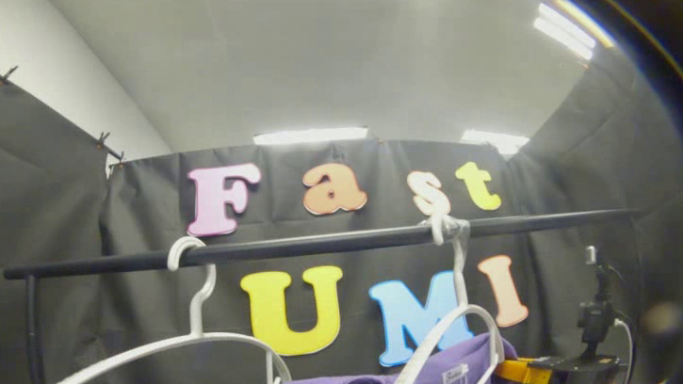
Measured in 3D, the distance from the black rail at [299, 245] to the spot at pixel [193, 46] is two hundred thirty-one centimetres.
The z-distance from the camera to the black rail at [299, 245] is twenty-four centimetres.
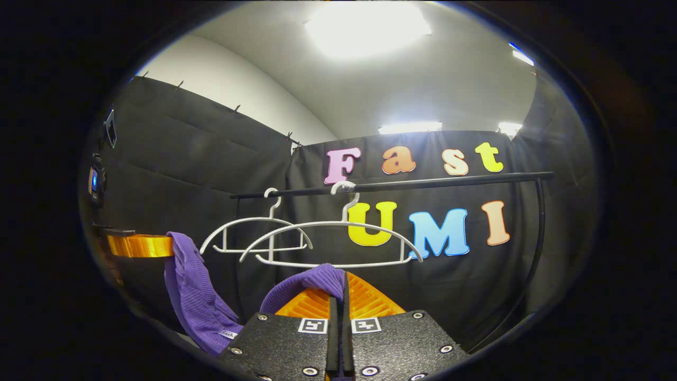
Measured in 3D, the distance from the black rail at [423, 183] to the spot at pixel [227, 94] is two hundred one centimetres.
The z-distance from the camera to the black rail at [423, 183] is twenty-seven centimetres.
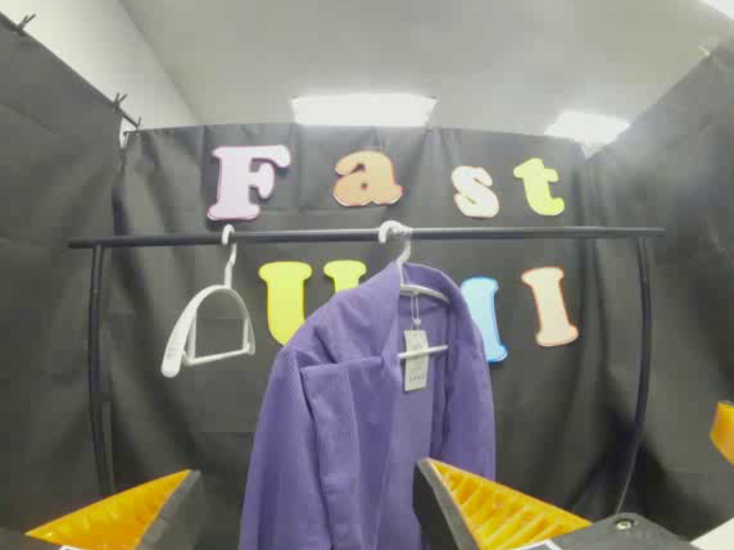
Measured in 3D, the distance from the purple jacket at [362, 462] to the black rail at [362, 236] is thirty-four centimetres.
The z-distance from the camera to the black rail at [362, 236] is fifty-seven centimetres.
